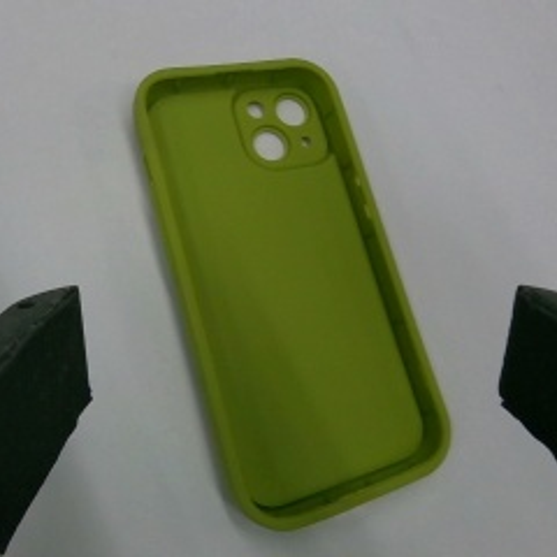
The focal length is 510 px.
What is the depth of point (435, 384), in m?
0.173
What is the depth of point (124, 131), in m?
0.180
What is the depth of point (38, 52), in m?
0.179
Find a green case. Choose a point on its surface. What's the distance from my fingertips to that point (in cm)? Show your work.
Where the fingertips would meet: at (289, 316), depth ≈ 11.2 cm
Green case: at (330, 421), depth ≈ 16.9 cm
Ahead = object depth − fingertip depth = 16.9 − 11.2 = 5.7 cm
Right of the fingertips ≈ 1.8 cm
Down from the fingertips ≈ 3.9 cm
Straight-line distance = √(ahead² + right² + down²) = √(5.7² + 1.8² + 3.9²) = 7.1 cm
